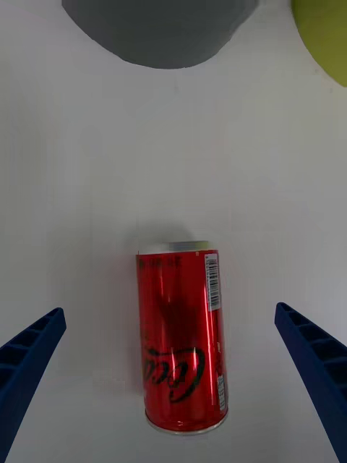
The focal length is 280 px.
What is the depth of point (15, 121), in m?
0.187
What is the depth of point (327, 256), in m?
0.244
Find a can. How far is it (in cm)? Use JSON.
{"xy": [182, 340], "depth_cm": 15.7}
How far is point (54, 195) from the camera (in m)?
0.190
